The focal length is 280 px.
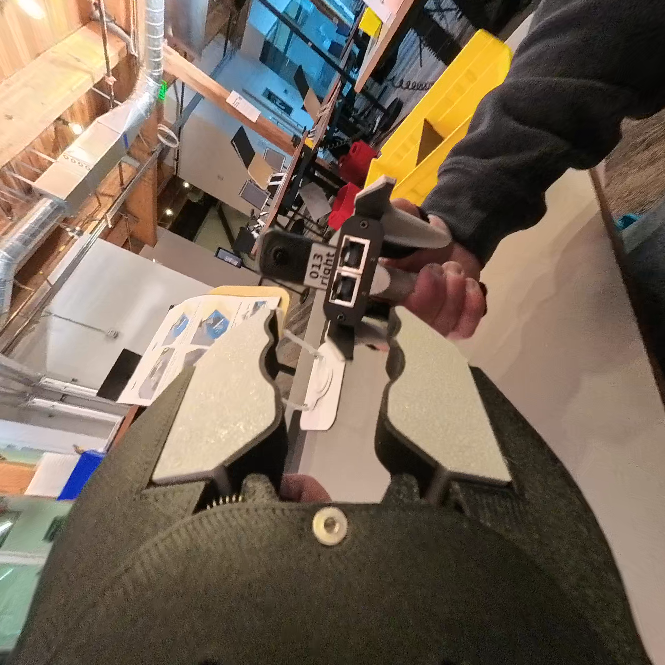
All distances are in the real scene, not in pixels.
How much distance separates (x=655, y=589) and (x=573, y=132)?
310 mm

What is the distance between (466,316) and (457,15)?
4030 millimetres

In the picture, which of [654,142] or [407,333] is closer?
[407,333]

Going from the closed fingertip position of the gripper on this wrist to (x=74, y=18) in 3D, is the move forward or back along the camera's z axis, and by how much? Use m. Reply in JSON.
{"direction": "forward", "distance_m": 2.876}

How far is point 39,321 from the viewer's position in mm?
3707

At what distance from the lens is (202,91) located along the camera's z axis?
389.8 centimetres

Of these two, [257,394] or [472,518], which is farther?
[257,394]

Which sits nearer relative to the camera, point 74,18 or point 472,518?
point 472,518

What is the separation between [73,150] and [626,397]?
4.490m

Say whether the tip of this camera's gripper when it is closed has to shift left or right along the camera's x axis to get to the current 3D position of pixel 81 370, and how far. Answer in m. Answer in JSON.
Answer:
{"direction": "left", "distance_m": 3.402}

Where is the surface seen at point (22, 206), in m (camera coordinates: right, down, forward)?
(-3.667, -1.486, 3.302)

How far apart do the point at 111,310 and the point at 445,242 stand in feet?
17.163

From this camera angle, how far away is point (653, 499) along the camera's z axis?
0.185m

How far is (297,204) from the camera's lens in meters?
4.728

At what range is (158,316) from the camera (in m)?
4.447

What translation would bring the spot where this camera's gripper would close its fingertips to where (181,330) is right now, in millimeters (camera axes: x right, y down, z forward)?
(-365, 5, 531)

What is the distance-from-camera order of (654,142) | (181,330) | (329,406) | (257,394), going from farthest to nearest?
1. (654,142)
2. (181,330)
3. (329,406)
4. (257,394)

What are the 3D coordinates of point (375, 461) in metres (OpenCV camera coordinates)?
(0.065, 0.195, 0.422)

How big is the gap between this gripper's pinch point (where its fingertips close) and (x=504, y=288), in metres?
0.294

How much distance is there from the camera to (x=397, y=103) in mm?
3300

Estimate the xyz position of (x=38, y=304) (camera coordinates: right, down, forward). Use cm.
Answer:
(-371.3, -35.3, 352.9)

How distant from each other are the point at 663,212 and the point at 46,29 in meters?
5.017

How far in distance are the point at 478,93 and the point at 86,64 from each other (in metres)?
4.681

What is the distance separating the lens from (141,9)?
293.6 centimetres

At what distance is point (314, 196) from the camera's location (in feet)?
12.240

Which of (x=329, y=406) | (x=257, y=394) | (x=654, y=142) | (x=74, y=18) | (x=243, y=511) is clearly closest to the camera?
(x=243, y=511)

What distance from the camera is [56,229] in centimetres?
359.5
